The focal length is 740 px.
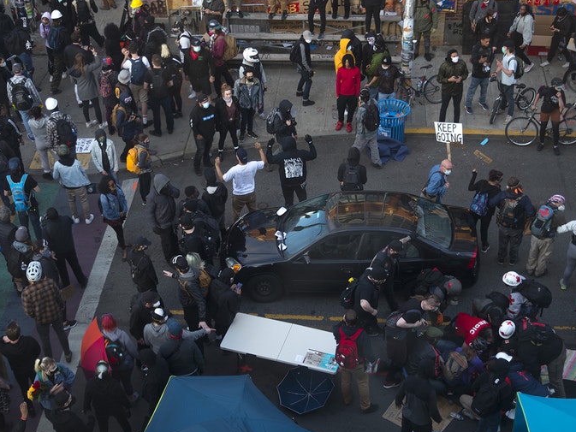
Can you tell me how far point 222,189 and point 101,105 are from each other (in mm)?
6244

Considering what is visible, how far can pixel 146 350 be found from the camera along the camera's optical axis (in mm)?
9178

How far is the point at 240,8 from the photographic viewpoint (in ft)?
62.2

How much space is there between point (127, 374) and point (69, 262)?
2.86 meters

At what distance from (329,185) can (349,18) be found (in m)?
6.15

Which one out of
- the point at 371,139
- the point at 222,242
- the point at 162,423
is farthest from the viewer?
the point at 371,139

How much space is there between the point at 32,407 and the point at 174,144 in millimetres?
6999

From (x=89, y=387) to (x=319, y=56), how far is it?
11451 millimetres

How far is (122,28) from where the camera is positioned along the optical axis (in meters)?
18.1

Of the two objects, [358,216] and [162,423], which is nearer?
[162,423]

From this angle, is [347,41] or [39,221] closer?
[39,221]

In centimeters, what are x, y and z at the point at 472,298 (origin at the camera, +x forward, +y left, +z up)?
(1160, -289, -130)

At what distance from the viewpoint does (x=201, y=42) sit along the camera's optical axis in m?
15.8

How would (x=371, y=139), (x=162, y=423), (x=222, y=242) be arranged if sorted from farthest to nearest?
(x=371, y=139)
(x=222, y=242)
(x=162, y=423)

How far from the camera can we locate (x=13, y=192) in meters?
12.2

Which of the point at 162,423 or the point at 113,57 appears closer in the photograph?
the point at 162,423

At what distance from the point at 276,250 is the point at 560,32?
993 cm

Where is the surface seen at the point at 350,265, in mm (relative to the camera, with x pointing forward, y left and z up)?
(11121, -936, -743)

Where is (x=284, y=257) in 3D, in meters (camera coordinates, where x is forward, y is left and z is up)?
(11.23, 0.05, -0.62)

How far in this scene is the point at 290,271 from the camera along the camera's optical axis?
11282 mm

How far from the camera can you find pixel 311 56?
1797cm

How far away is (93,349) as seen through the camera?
369 inches

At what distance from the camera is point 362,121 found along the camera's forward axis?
13891 millimetres
